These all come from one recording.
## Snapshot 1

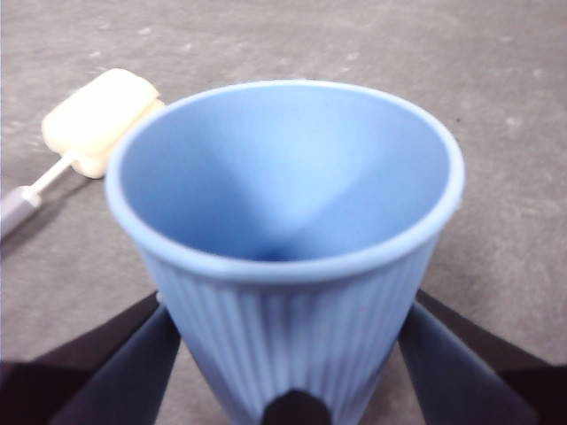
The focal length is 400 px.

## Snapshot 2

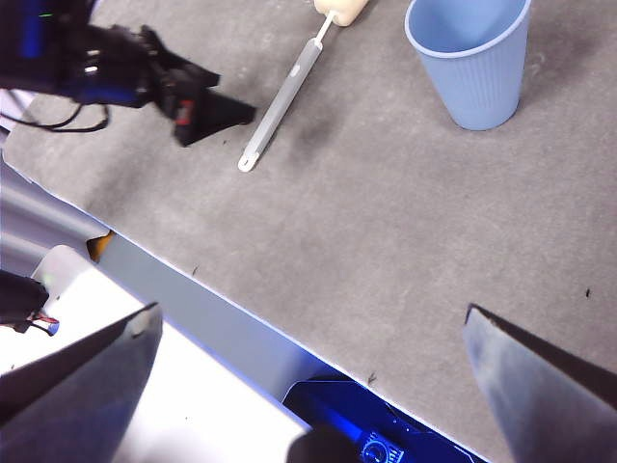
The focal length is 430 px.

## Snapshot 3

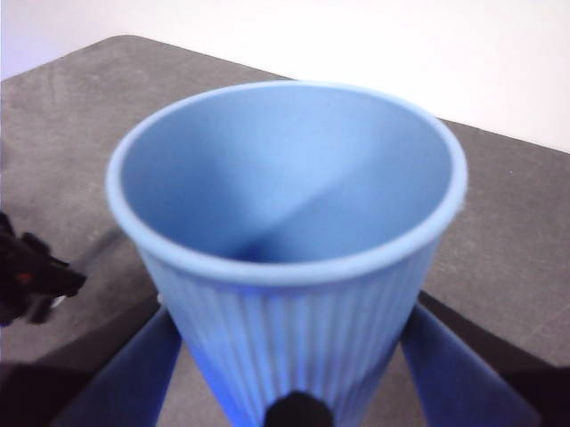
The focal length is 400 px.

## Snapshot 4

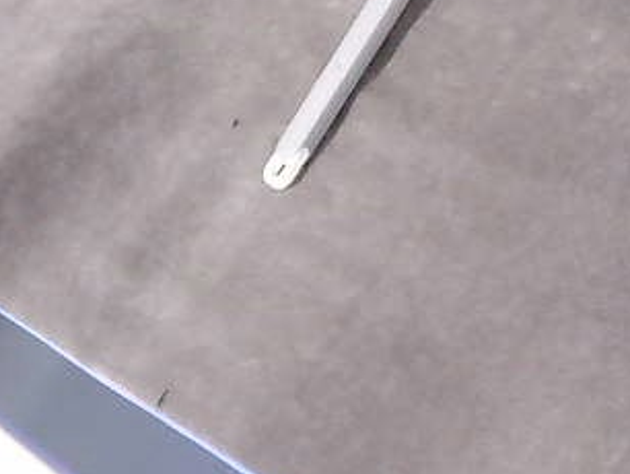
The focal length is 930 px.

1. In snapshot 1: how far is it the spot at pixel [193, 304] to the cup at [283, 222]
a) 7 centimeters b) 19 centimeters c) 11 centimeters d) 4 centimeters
a
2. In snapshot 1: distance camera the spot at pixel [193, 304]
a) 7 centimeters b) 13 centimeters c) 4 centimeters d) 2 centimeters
a
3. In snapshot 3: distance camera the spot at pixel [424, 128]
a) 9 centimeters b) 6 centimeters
a
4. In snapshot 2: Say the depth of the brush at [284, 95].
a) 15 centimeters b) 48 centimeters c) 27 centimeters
b
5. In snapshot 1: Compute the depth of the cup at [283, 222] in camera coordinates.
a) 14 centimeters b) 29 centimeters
a
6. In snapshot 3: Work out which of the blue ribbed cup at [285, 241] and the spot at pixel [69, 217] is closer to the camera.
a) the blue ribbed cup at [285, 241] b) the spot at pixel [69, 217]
a
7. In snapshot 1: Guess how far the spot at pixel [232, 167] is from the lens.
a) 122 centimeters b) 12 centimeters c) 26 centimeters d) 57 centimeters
b
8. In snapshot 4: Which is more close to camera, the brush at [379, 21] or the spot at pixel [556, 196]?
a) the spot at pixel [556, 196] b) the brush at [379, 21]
a
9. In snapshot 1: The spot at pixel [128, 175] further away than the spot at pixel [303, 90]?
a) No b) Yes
a
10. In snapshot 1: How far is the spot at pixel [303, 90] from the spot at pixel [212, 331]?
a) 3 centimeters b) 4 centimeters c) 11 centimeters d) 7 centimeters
d
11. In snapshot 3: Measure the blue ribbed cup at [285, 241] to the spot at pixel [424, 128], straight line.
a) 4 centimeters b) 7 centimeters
b
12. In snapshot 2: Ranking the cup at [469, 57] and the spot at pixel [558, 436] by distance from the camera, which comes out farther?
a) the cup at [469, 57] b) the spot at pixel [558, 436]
a
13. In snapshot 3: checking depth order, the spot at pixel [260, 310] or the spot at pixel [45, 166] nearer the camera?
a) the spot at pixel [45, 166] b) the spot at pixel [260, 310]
b
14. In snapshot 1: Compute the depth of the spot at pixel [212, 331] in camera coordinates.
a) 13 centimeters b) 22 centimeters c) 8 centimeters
c
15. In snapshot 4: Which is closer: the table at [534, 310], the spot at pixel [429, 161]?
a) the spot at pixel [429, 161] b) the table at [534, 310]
b
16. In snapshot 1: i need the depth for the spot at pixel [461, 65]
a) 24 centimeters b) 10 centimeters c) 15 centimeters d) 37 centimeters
d
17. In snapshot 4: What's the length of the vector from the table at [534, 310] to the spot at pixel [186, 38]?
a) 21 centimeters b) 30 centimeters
b
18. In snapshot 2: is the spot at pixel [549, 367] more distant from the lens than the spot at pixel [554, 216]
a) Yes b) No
b
